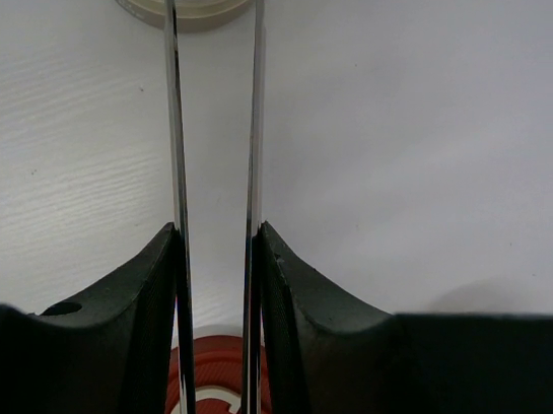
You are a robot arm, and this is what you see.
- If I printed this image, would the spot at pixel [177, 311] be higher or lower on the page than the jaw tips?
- lower
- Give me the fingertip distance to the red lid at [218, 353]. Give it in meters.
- 0.137 meters
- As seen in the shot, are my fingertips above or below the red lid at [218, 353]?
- above
